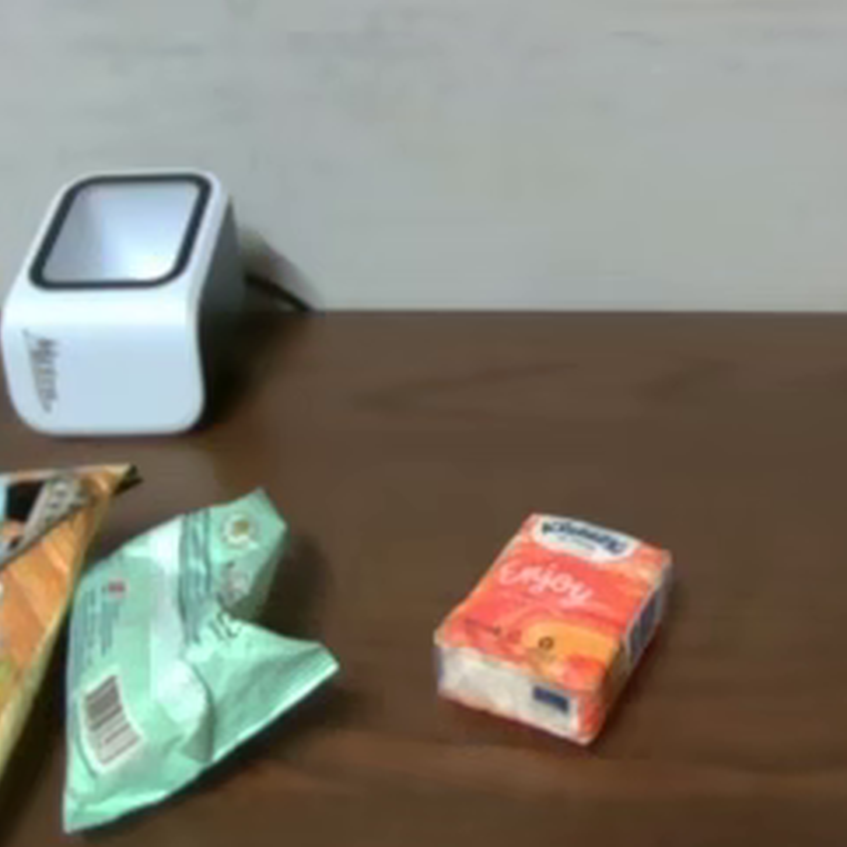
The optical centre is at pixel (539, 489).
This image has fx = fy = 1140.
Prompt: Using the camera axes x right, y down, z forward, what are the x, y, z coordinates of the barcode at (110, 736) in cm?
Response: (-11.7, 6.8, 30.9)

Prompt: Write the position of the small green tissue pack relative to the camera as x, y, z, in cm, using the axes x right, y down, z forward.
Response: (-9.6, 5.1, 31.0)

